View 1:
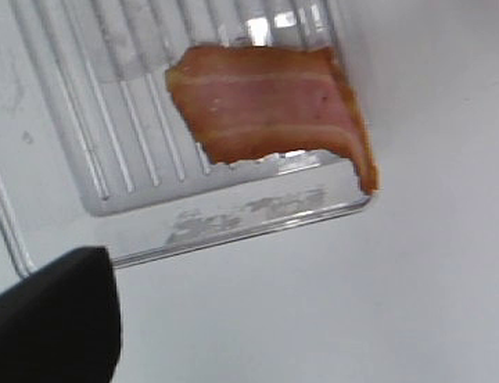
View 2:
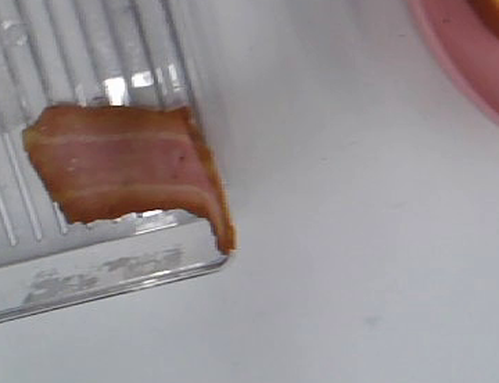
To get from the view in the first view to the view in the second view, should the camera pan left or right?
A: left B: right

B

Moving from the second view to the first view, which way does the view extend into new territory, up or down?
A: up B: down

B

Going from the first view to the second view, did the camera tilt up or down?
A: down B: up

B

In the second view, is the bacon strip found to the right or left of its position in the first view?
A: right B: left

B

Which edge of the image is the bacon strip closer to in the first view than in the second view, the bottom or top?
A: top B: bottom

A

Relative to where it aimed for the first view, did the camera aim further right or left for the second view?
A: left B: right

B

